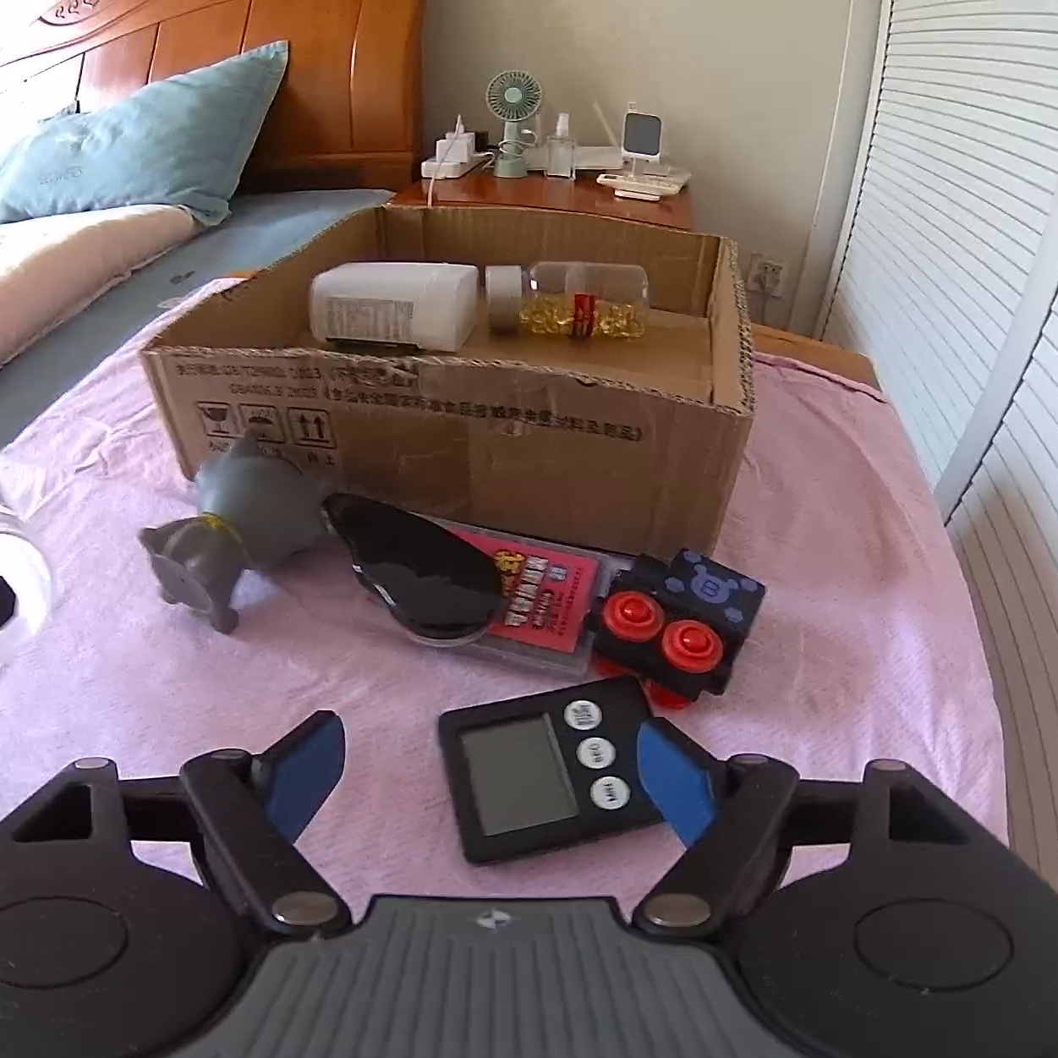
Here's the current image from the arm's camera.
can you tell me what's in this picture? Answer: a gripper is reaching over a pink cloth with a small black device with a screen, a toy vehicle with red wheels, a grey animal figure and a flat case on it, in front of a cardboard box holding two bottles, with a bed and nightstand behind.
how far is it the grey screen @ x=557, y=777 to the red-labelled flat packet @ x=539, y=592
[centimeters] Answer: Between the grey screen @ x=557, y=777 and the red-labelled flat packet @ x=539, y=592, the distance is 7.3 cm.
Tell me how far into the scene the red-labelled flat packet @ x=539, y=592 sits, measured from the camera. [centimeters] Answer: Measured from the camera, the red-labelled flat packet @ x=539, y=592 is 23.0 cm away.
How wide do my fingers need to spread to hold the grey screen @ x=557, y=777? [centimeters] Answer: The grey screen @ x=557, y=777 is roughly 2.8 cm across.
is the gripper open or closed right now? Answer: it's open
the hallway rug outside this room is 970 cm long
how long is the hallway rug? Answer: the hallway rug is 970 cm long.
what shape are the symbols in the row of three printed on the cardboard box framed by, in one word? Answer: squares
